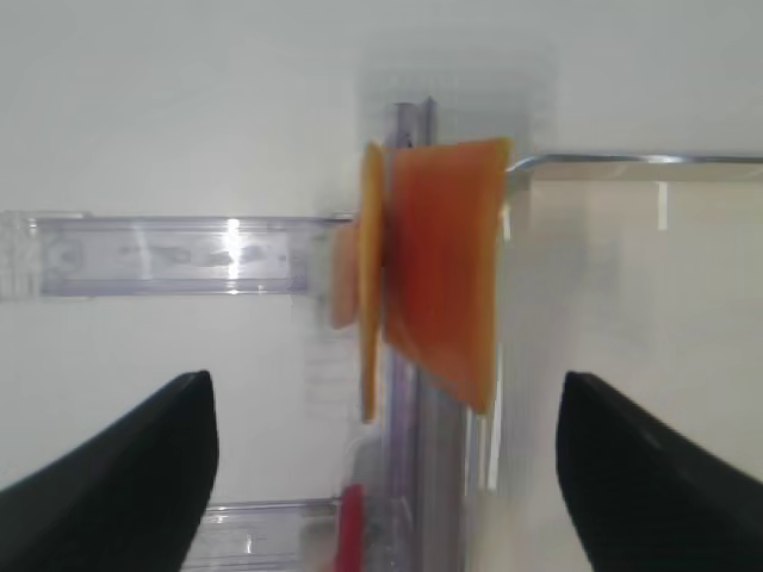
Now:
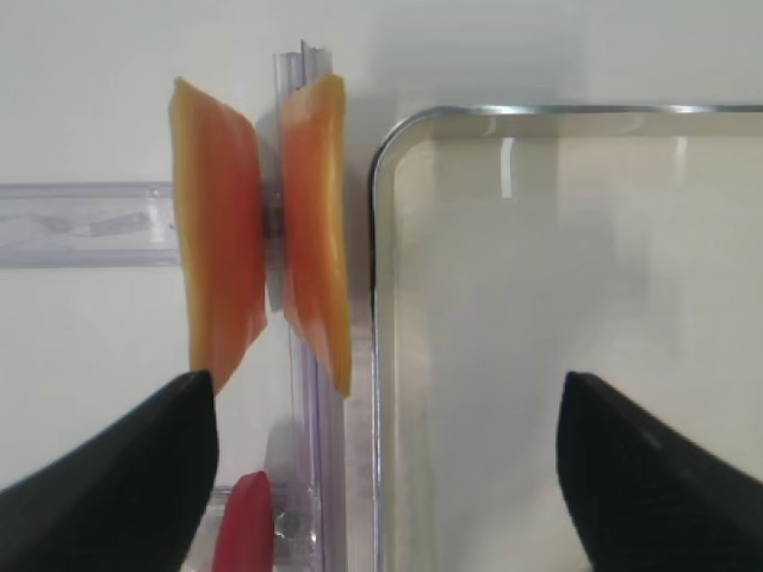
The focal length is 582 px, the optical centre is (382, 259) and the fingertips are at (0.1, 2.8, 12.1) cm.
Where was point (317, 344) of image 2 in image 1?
[444, 367]
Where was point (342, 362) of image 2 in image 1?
[487, 383]
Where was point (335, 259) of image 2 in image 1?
[489, 294]
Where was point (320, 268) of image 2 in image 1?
[470, 302]
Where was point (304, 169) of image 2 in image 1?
[453, 216]
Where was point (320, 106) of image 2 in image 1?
[482, 163]
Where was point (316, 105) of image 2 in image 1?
[477, 161]
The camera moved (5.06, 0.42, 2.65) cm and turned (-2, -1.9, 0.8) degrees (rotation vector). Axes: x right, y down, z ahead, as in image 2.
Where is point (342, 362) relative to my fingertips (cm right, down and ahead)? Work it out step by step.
In image 1: (487, 383)
Lens distortion: small
With the camera's turn undone = (487, 383) rotated by (2, 1.9, -0.8) degrees = (508, 361)
Disparity in x = 508 - 342 = 166 px
Pixels from centre = 508 - 382 = 126 px
Depth = (focal length * move right - pixels from centre * move ahead) / disparity = (582 * 5.06 - 126 * 2.65) / 166 = (2944.92 - 333.9) / 166 = 2611.02 / 166 = 15.7 cm
Right of the camera = (x - centre x) * depth / focal length = (342 - 382) * 15.7 / 582 = -1.1 cm
Down from the camera = (y - centre y) * depth / focal length = (362 - 259) * 15.7 / 582 = 2.8 cm
From the fingertips = (right, down, depth) - fingertips = (-1.1, 2.8, 15.7) - (0.1, 2.8, 12.1) = (-1.2, 0.0, 3.6) cm
Would closing now pinch that exact spot? no
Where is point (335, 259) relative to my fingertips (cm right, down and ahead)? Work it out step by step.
In image 1: (489, 294)
Lens distortion: small
With the camera's turn undone = (489, 294) rotated by (2, 1.9, -0.8) degrees = (509, 272)
Disparity in x = 509 - 335 = 174 px
Pixels from centre = 509 - 382 = 127 px
Depth = (focal length * move right - pixels from centre * move ahead) / disparity = (582 * 5.06 - 127 * 2.65) / 174 = (2944.92 - 336.55) / 174 = 2608.37 / 174 = 15.0 cm
Right of the camera = (x - centre x) * depth / focal length = (335 - 382) * 15.0 / 582 = -1.2 cm
Down from the camera = (y - centre y) * depth / focal length = (259 - 259) * 15.0 / 582 = 0.0 cm
From the fingertips = (right, down, depth) - fingertips = (-1.2, 0.0, 15.0) - (0.1, 2.8, 12.1) = (-1.3, -2.8, 2.9) cm
Would closing now pinch that exact spot? no
